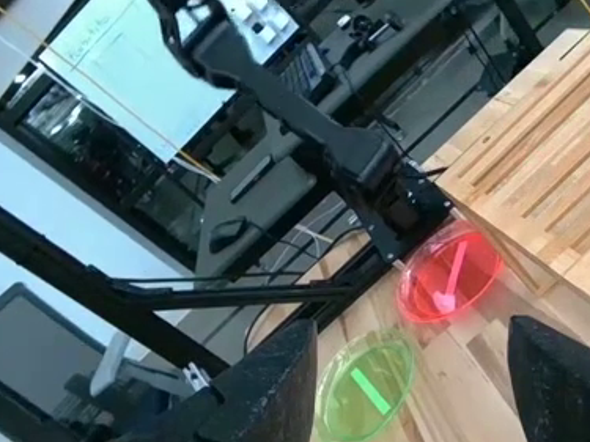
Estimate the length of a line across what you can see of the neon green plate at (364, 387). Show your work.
Physical size ≈ 15.3 cm
Edges: (321, 436), (406, 339)
Apparent size = √((406 - 321)² + (436 - 339)²) = 129 px
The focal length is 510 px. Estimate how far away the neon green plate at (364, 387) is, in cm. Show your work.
Depth = focal length × physical size / apparent size = 510 × 15.3 / 129 = 60.5 cm
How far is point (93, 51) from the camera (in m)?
3.041
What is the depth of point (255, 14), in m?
2.989
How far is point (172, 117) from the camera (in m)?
3.262
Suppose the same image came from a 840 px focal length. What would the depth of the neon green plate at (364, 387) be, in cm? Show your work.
Depth = focal length × physical size / apparent size = 840 × 15.3 / 129 = 99.6 cm
